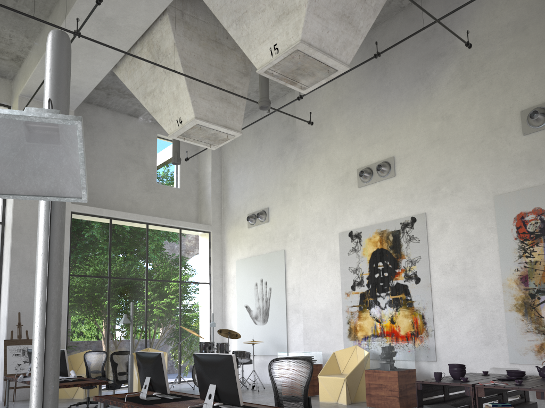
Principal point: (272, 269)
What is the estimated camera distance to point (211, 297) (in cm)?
1545

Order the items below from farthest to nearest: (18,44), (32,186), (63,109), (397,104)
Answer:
(32,186) > (18,44) > (397,104) > (63,109)

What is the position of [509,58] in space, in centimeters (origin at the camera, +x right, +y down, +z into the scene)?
(434, -387, 857)

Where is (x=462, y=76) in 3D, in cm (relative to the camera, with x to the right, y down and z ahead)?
(376, -380, 923)

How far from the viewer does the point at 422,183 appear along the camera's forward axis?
974 cm

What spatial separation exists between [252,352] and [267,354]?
0.71 metres

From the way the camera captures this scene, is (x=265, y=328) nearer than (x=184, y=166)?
Yes

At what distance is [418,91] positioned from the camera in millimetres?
9979

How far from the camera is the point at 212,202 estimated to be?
1587 centimetres

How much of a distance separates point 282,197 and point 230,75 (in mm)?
4339

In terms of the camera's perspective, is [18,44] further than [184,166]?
No

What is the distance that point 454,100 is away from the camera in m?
9.34

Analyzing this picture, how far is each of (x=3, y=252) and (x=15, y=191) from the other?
1851 mm

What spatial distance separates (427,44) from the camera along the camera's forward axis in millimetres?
9901

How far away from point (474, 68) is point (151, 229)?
1130 inches

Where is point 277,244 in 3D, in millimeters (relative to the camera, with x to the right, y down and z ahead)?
(134, -718, 13809)

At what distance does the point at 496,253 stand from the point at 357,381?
366 cm

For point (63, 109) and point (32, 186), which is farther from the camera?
point (32, 186)

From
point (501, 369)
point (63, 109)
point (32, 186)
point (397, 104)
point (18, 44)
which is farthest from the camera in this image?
point (32, 186)

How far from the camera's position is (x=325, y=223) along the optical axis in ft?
38.6

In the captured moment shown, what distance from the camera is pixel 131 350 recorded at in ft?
29.8

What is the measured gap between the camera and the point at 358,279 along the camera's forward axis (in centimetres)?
1082

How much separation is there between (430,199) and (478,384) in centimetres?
492
